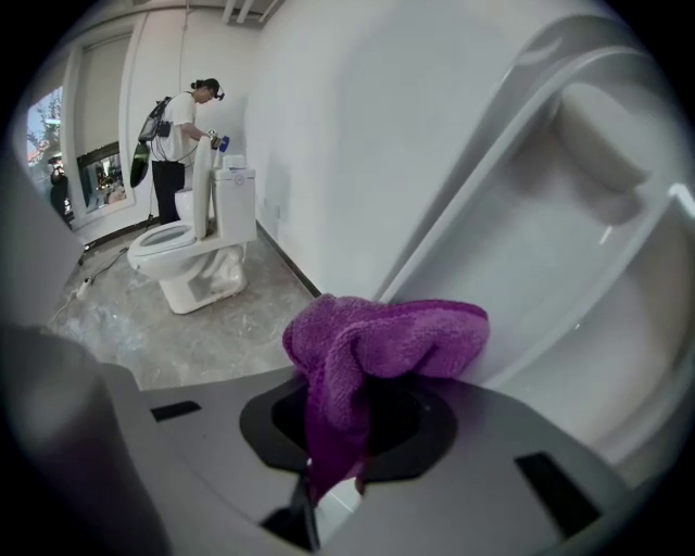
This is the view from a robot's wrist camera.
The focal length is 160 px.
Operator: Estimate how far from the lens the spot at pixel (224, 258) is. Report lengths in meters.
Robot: around 0.843m
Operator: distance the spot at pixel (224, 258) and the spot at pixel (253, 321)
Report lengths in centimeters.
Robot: around 41.9cm
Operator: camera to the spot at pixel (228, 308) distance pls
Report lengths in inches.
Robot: around 33.0in
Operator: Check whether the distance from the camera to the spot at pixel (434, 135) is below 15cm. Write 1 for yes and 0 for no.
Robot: 0
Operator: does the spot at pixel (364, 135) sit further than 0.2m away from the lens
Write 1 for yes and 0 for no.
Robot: 1
